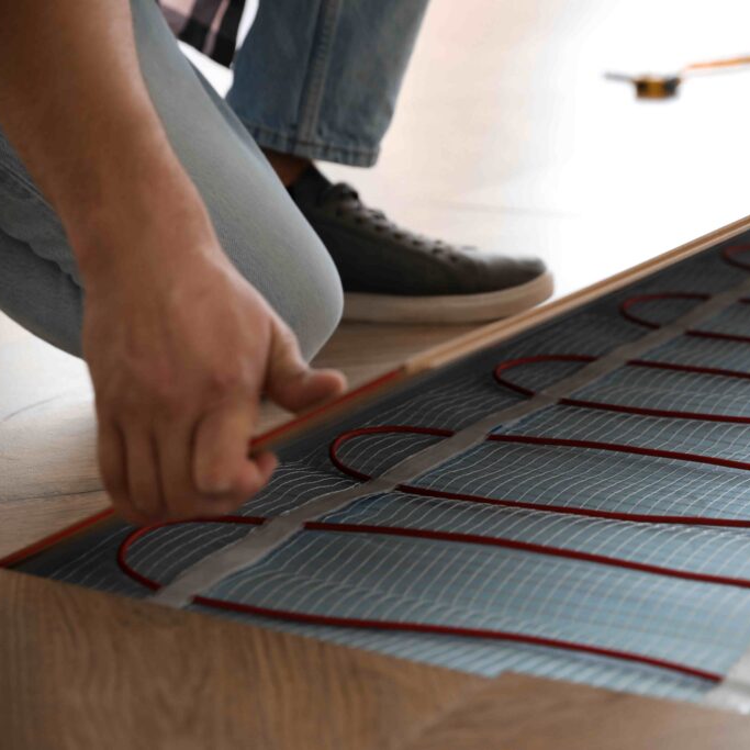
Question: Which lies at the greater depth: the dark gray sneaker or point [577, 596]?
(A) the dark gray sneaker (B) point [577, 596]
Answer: (A) the dark gray sneaker

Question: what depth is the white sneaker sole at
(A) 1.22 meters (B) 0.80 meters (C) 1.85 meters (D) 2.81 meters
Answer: (C) 1.85 meters

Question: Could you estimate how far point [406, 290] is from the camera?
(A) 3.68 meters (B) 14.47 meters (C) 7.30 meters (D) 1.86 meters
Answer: (D) 1.86 meters

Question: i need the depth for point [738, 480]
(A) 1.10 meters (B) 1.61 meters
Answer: (B) 1.61 meters

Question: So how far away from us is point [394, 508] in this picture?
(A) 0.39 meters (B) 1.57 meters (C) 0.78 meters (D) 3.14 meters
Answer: (B) 1.57 meters

